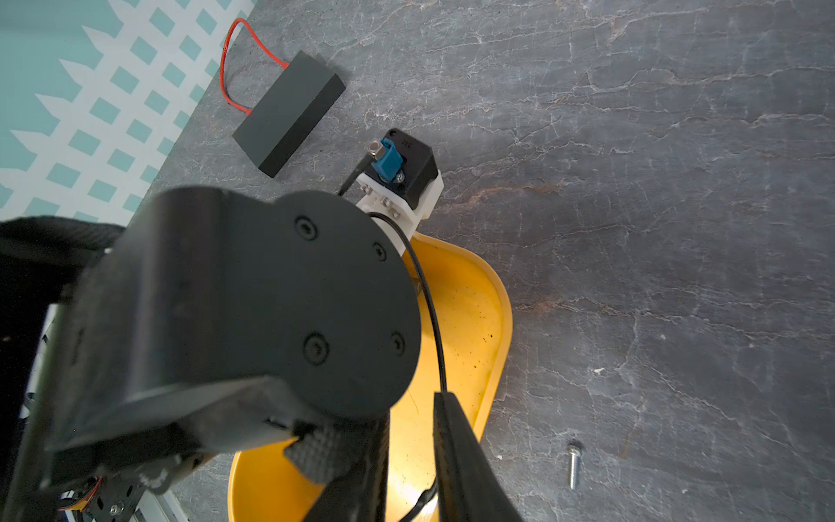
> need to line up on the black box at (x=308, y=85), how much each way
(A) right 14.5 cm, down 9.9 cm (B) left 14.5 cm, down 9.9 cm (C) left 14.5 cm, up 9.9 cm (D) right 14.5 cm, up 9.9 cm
C
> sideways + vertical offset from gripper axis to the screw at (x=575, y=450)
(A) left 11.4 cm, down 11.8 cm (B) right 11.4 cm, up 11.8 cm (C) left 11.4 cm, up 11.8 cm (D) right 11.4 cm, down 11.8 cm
D
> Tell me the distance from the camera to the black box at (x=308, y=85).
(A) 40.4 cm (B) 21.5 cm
A
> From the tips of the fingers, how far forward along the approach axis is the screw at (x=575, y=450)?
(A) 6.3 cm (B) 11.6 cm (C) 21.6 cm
A
